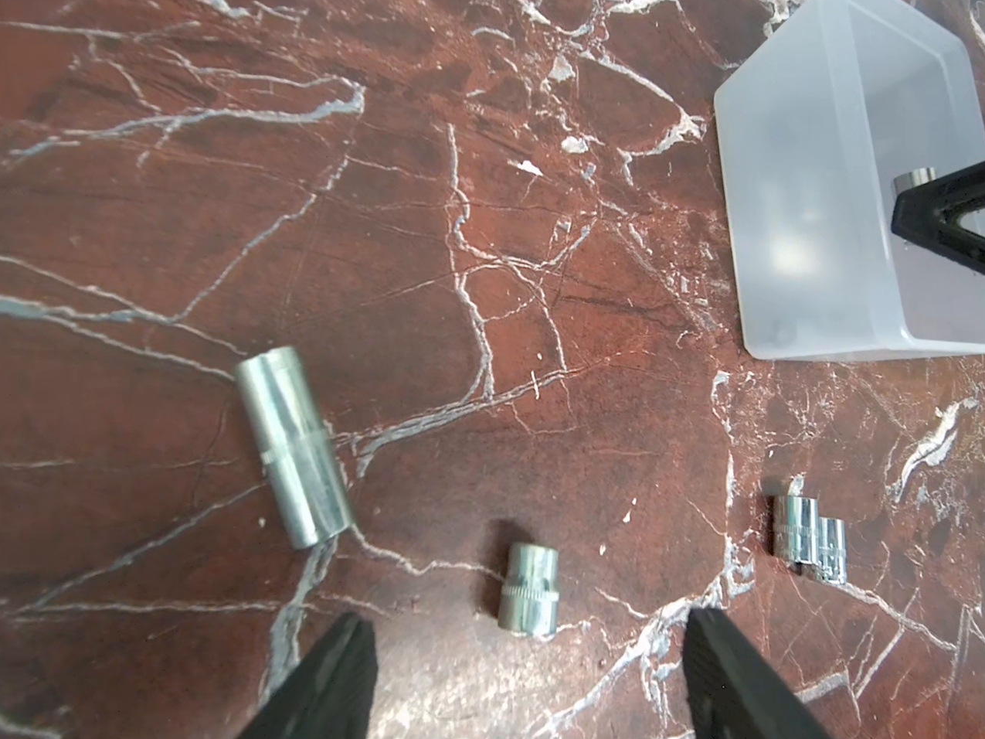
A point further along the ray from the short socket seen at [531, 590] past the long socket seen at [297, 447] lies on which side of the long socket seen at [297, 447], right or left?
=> Left.
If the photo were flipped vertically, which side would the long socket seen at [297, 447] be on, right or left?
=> Left.
